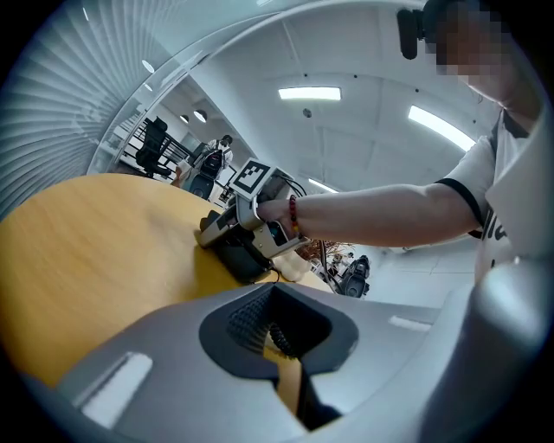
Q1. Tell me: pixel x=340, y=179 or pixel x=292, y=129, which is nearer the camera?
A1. Of pixel x=340, y=179 and pixel x=292, y=129, the camera is closer to pixel x=292, y=129.

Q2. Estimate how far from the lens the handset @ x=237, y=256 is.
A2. The picture puts the handset @ x=237, y=256 at a depth of 21 cm.

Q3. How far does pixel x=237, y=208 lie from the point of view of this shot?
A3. The depth of pixel x=237, y=208 is 20 cm.

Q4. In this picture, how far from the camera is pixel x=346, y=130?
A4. The distance from the camera to pixel x=346, y=130 is 256 cm.

